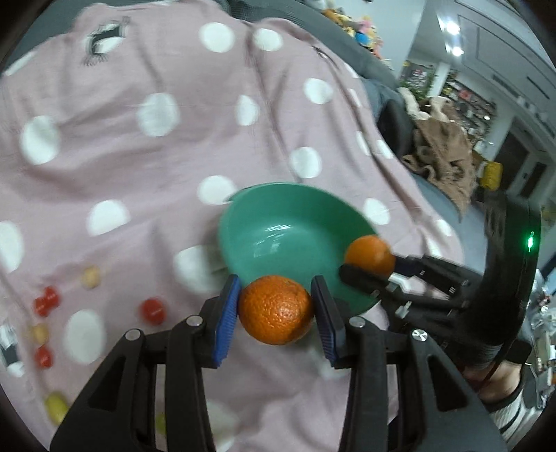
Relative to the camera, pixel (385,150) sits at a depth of 59.4 centimetres.
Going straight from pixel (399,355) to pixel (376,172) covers 50.0 centimetres.
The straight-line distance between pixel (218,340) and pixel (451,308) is 14.0 centimetres.
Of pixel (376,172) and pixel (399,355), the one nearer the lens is pixel (399,355).
